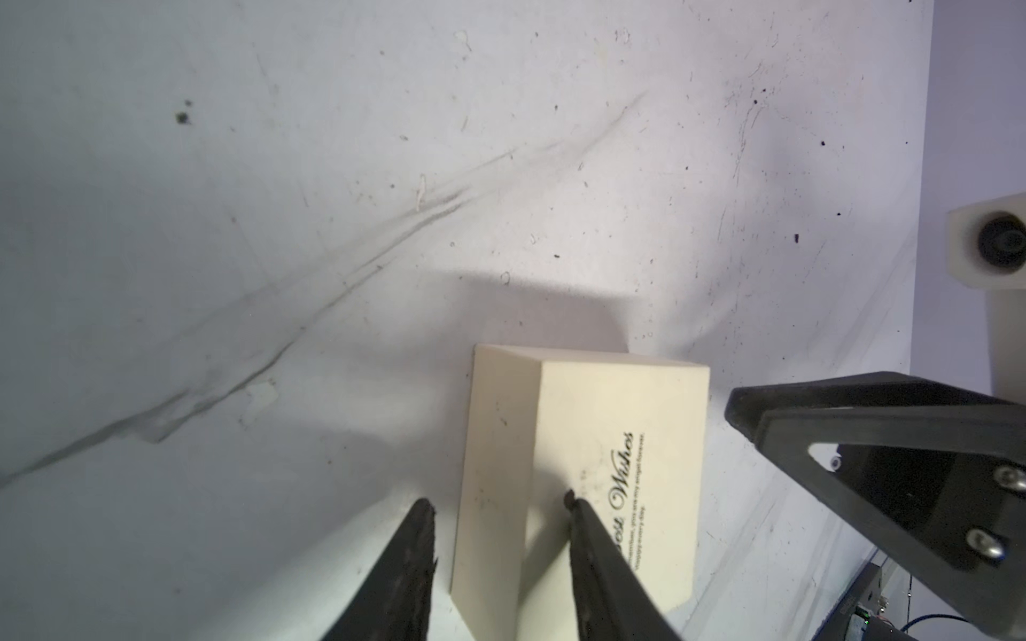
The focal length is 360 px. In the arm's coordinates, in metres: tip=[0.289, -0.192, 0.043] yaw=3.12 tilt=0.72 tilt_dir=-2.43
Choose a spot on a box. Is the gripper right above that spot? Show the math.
Box: at (589, 423)
Going straight down, the gripper lands at: (506, 519)
Gap right in the image ≈ 0.023 m
Gap up in the image ≈ 0.021 m
Image right, in the arm's axes = (cos(yaw), sin(yaw)) = (cos(3.12), sin(3.12)) = (-1.000, 0.022)
Image up, in the arm's axes = (-sin(yaw), cos(yaw)) = (-0.022, -1.000)
Move = gap right · image right + gap up · image up = 0.023 · (-1.000, 0.022) + 0.021 · (-0.022, -1.000) = (-0.023, -0.020) m
New position = tip + move = (0.289, -0.192) + (-0.023, -0.020) = (0.266, -0.212) m
Length of the move = √((-0.023)² + (-0.020)²) = 0.030 m
Lined up (within 0.02 m)? 0.030 ≥ 0.02, so no
